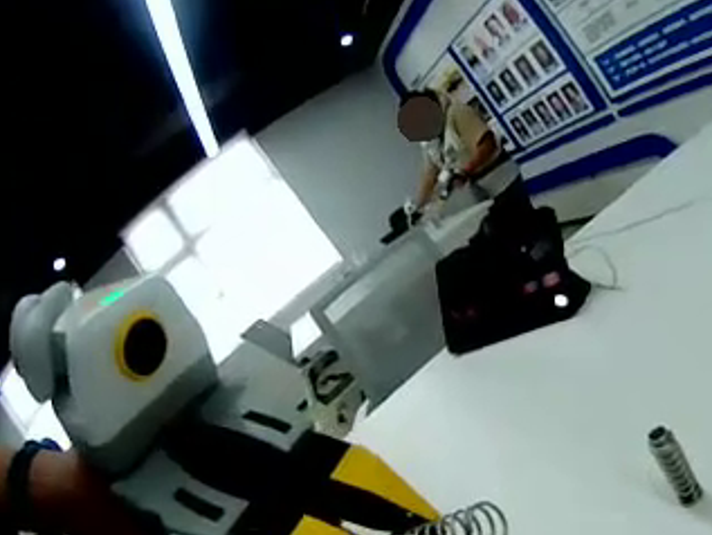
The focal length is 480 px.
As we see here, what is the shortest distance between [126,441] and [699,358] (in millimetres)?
380

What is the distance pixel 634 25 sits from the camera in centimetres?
199.1

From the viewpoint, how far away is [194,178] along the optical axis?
4.544 meters

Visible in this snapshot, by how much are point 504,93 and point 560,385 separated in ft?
11.215

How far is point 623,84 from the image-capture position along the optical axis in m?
2.323

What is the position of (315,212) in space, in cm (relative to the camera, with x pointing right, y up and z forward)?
(-41.4, 54.7, 468.9)

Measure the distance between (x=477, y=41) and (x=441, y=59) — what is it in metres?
0.573

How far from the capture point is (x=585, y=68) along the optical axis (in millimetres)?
2513

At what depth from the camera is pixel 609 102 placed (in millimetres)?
2514

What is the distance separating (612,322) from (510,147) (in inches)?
141.98

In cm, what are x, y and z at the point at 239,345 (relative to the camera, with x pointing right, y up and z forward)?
(-114.6, -69.5, 443.8)

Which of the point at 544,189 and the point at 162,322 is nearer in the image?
the point at 162,322

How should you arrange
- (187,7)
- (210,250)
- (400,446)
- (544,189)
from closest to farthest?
(400,446), (187,7), (544,189), (210,250)

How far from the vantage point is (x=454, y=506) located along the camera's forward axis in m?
0.358

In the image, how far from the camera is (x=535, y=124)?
128.72 inches

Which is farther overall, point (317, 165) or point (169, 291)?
point (317, 165)

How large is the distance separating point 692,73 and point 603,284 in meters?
2.165

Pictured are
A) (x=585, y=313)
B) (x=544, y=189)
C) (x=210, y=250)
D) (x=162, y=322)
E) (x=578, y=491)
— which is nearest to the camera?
(x=162, y=322)

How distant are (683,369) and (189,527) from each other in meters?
0.349

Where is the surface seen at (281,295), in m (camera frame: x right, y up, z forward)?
(-0.724, -0.252, 4.564)

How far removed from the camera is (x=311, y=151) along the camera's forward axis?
15.568ft

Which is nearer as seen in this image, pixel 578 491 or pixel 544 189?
pixel 578 491

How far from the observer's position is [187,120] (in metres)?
4.185
